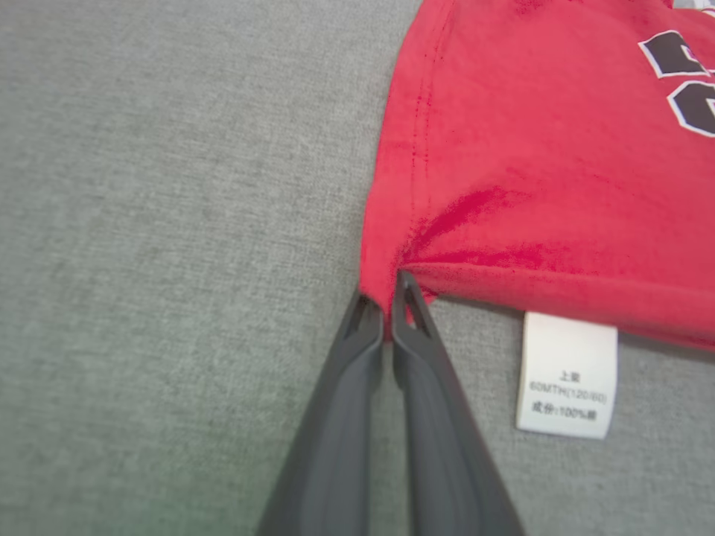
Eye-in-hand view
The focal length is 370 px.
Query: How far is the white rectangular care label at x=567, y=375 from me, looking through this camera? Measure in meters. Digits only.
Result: 0.099
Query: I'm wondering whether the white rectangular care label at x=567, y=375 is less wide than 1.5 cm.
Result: Nope
